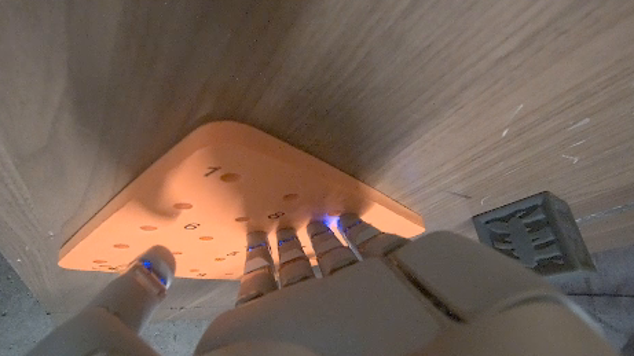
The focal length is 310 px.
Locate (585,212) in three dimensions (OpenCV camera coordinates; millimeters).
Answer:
(135, 17, 169)

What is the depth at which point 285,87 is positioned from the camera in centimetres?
7.8

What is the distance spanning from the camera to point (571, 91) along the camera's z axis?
93mm

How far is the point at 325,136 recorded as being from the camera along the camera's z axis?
0.096 m

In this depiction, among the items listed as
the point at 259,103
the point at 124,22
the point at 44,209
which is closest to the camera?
the point at 124,22

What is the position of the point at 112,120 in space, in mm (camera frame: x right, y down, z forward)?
(-55, -14, 79)

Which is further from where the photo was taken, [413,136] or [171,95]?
[413,136]

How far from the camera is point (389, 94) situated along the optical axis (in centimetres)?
8.5

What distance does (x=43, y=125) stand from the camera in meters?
0.078

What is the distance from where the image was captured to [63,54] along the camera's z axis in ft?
0.207

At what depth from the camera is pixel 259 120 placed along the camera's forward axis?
86mm

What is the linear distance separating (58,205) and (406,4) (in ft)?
0.435

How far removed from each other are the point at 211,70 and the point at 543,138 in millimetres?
106

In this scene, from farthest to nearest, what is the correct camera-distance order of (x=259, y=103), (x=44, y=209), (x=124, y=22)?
(x=44, y=209), (x=259, y=103), (x=124, y=22)

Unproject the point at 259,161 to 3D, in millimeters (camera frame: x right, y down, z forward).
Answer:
(-17, -4, 89)

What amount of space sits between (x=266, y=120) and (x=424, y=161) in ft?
0.193

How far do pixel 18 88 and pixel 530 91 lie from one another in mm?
130

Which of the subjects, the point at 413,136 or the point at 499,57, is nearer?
the point at 499,57

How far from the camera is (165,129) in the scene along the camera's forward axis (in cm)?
8.5

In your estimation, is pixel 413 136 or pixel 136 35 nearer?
pixel 136 35

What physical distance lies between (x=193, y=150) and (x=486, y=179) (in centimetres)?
11.0

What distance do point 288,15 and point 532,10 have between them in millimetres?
51

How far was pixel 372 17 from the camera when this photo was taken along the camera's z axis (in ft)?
0.219
